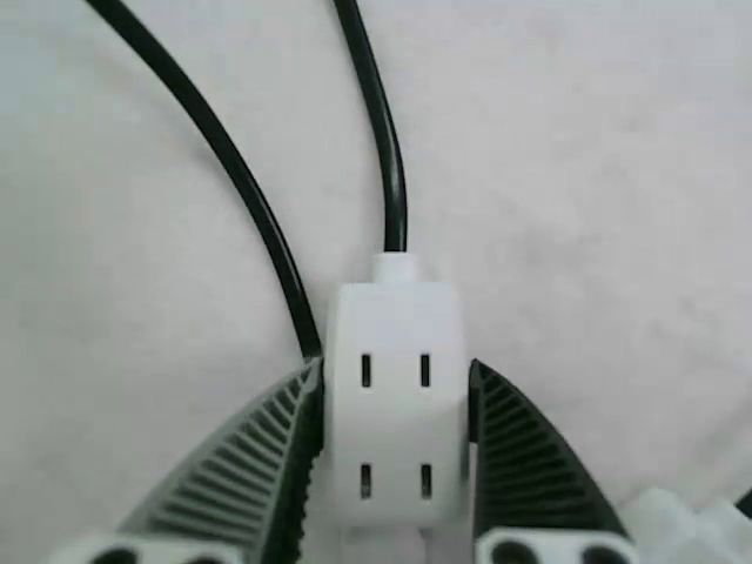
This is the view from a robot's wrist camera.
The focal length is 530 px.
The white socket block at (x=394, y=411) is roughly 2.9 centimetres across.
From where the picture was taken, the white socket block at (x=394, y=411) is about 10.8 centimetres away.
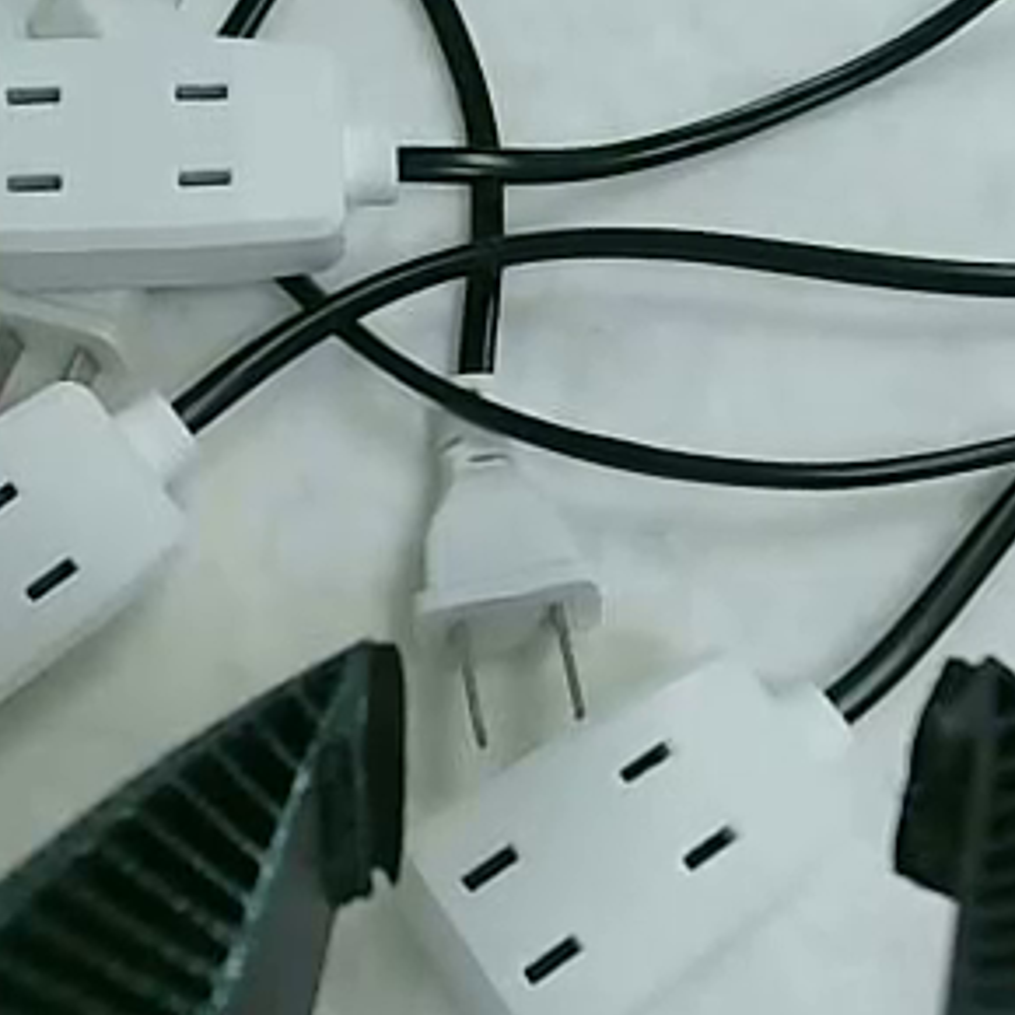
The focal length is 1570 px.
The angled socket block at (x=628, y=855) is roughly 2.9 centimetres across.
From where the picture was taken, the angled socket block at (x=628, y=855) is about 17.9 centimetres away.
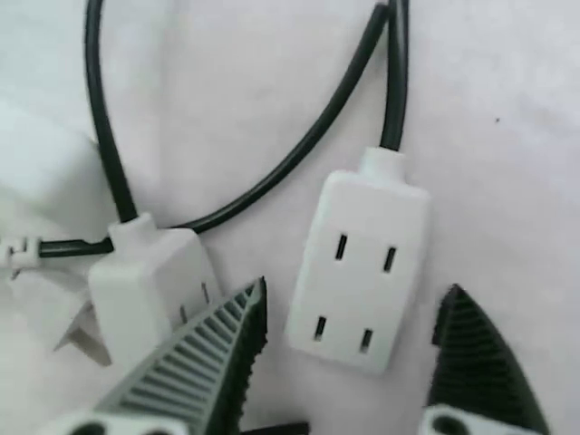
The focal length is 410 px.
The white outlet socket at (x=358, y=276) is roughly 2.8 centimetres across.
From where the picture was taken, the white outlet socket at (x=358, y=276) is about 9.9 centimetres away.
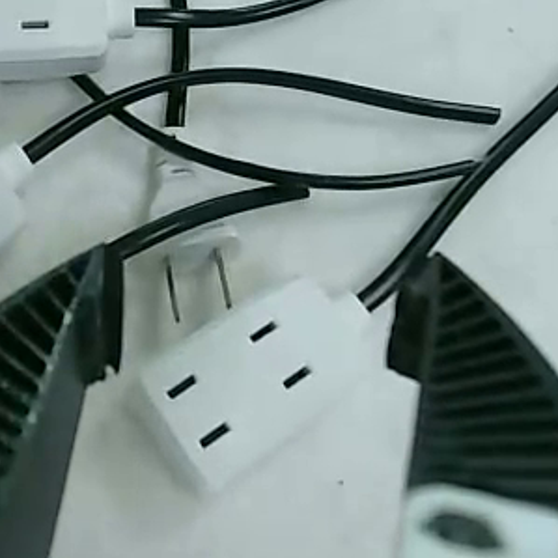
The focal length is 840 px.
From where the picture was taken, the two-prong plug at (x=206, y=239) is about 20.5 centimetres away.
